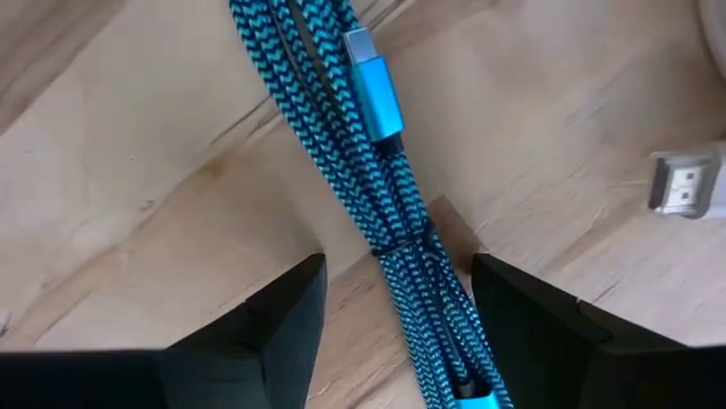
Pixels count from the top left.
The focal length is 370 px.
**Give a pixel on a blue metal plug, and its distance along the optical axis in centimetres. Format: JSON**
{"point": [374, 97], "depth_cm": 8}

